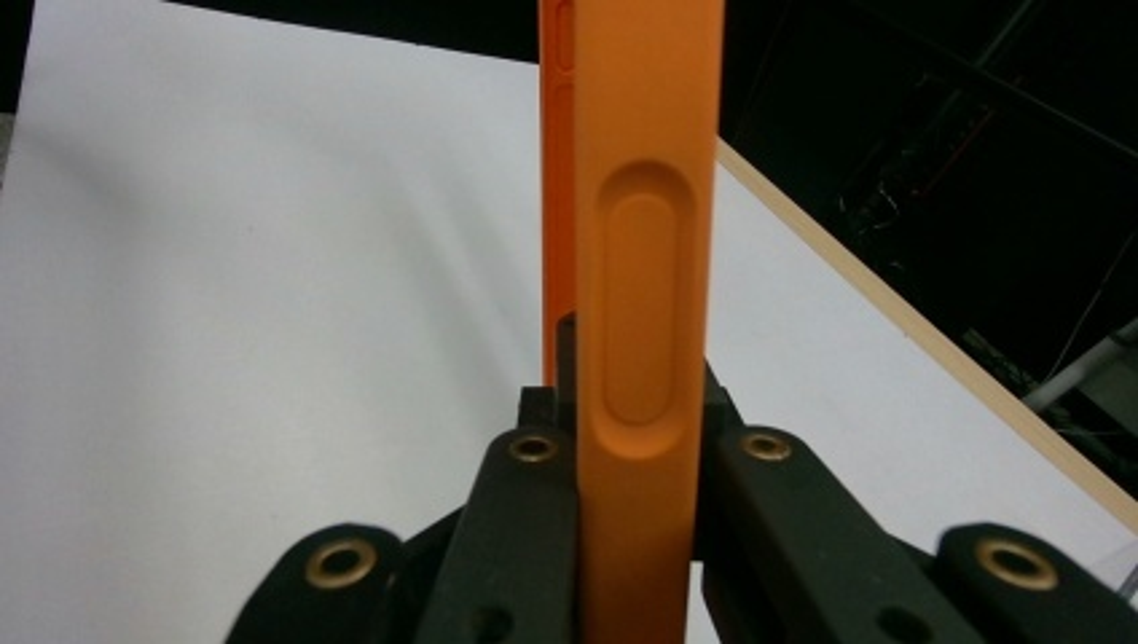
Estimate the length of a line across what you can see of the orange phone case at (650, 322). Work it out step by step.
True span ≈ 1.3 cm
Endpoints: (578, 322), (704, 322)
Apparent span = 704 − 578 = 126 px
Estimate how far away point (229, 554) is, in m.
0.176
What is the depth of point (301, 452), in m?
0.208
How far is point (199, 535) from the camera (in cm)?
17.7
